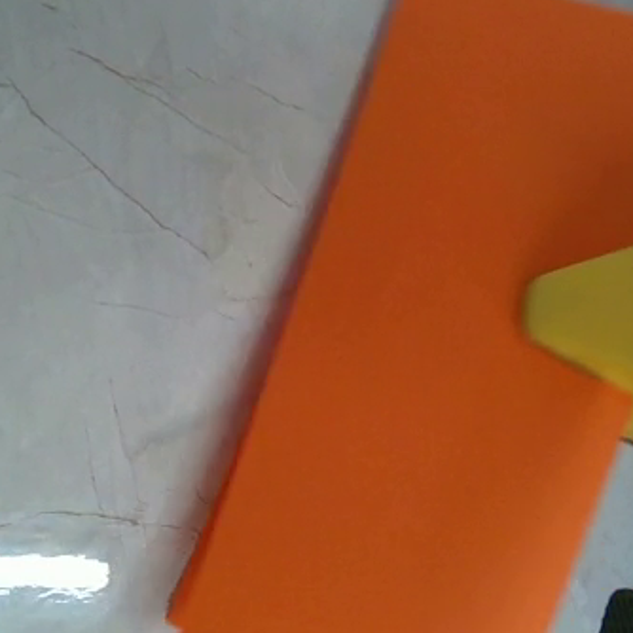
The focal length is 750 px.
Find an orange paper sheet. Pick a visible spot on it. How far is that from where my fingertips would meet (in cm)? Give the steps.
Where the fingertips would meet: at (232, 628), depth ≈ 9.3 cm
Orange paper sheet: at (370, 596), depth ≈ 18.6 cm
Ahead = object depth - fingertip depth = 18.6 - 9.3 = 9.3 cm
Right of the fingertips ≈ 3.5 cm
Down from the fingertips ≈ 2.7 cm
Straight-line distance = √(ahead² + right² + down²) = √(9.3² + 3.5² + 2.7²) = 10.3 cm
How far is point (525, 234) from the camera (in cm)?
18.8
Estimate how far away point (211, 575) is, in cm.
19.0
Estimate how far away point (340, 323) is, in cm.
19.2
